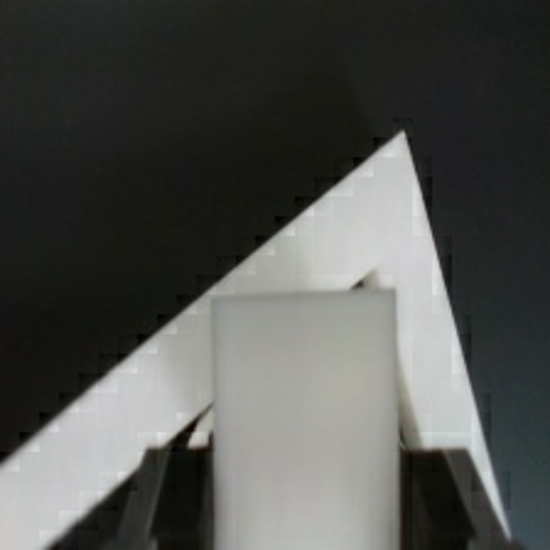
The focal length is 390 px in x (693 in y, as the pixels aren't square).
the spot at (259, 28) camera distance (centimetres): 16.1
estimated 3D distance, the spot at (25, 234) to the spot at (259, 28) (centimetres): 10.8
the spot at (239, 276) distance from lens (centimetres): 13.3
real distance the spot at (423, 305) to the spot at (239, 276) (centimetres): 6.4
